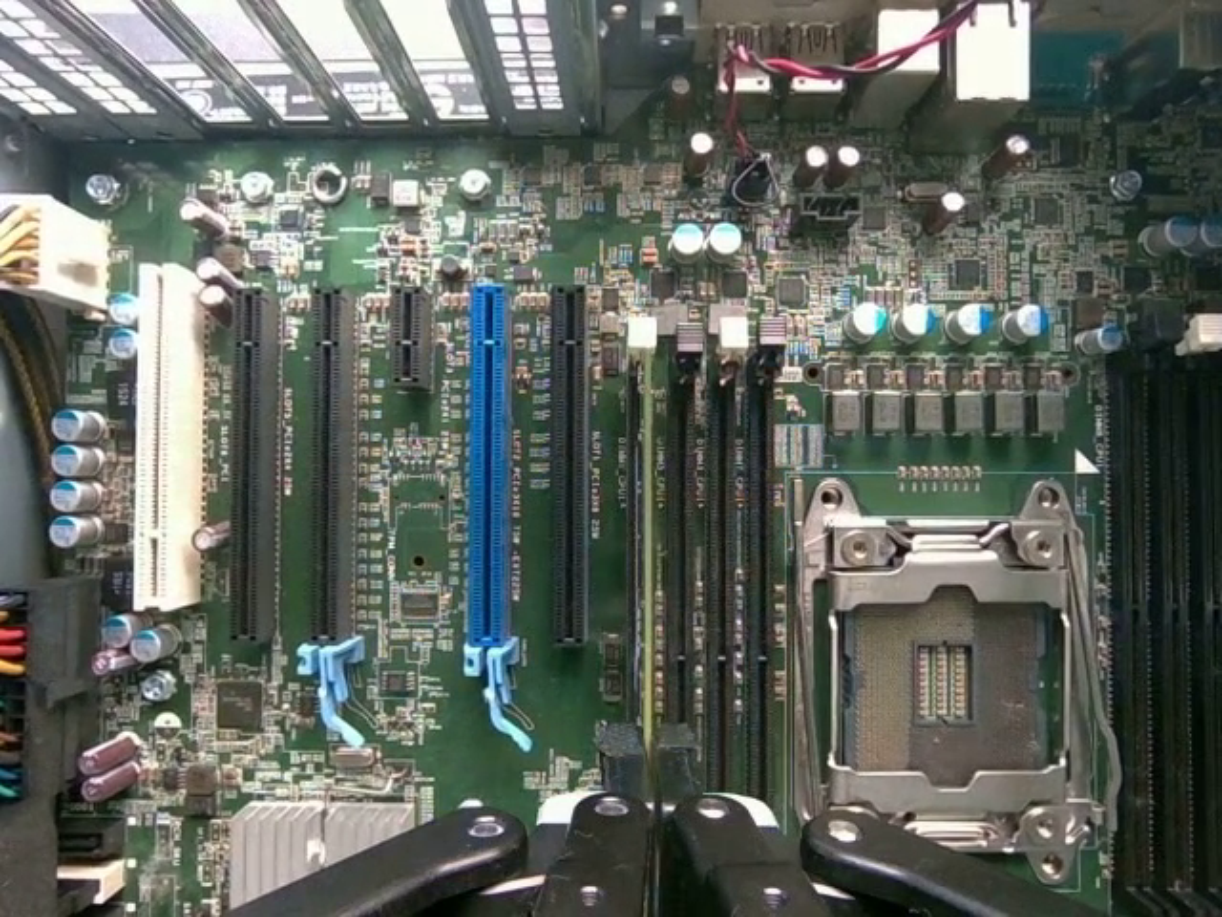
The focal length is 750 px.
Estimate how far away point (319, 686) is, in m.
0.184
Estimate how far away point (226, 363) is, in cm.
20.0
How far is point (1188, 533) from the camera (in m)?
0.194
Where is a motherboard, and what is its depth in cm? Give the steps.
Pixel: (527, 447)
Endpoints: (90, 513), (1108, 506)
Size in pixels = sqrt((1108 - 90)**2 + (513 - 506)**2) = 1018 px
Physical size ~ 26.9 cm
Depth = focal length * physical size / size in pixels = 750 * 26.9 / 1018 = 19.8 cm
